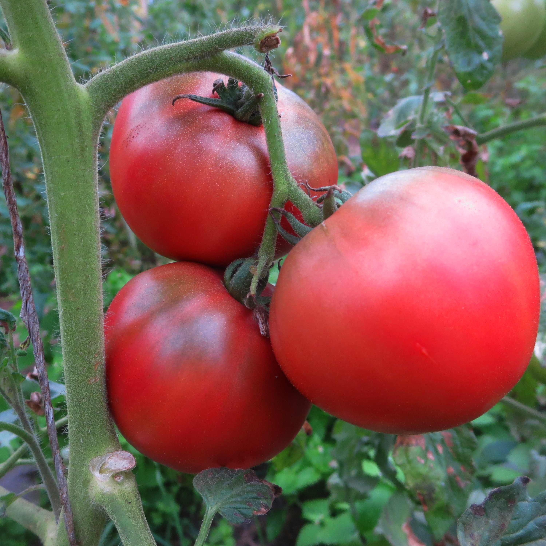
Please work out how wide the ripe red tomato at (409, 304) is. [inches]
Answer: 3.2 inches wide.
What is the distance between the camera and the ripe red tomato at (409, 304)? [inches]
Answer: It's 8.6 inches away.
